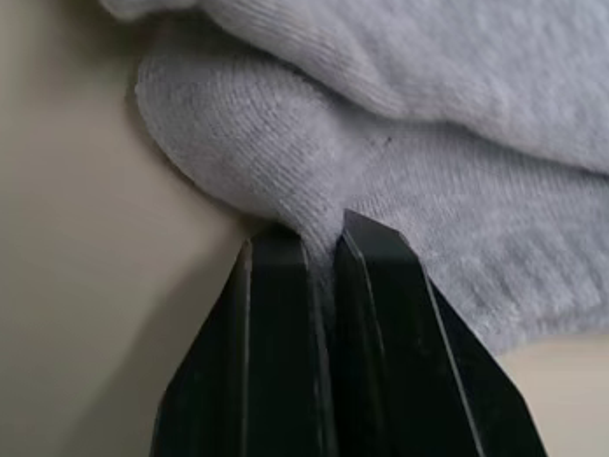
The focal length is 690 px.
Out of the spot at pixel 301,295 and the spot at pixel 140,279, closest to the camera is the spot at pixel 301,295.
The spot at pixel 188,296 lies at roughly 10.2 centimetres from the camera.
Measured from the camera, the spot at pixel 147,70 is 9.4 centimetres away.
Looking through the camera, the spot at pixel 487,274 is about 10.4 centimetres away.
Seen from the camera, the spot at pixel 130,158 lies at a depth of 10.5 centimetres.
